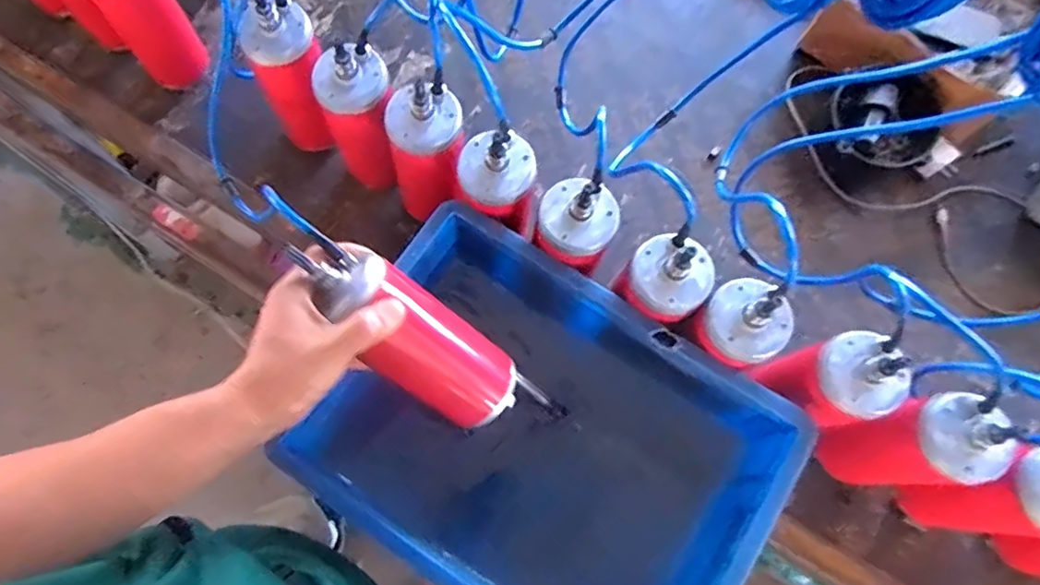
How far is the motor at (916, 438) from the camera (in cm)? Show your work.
Opposite edges: (818, 442), (1019, 442)
Actual size ≈ 19.2 cm
Size in the image = 1019 − 818 = 201 px
Focal length ≈ 580 px
Depth = focal length × actual size ÷ size in the image = 580 × 19.2 ÷ 201 = 55.4 cm
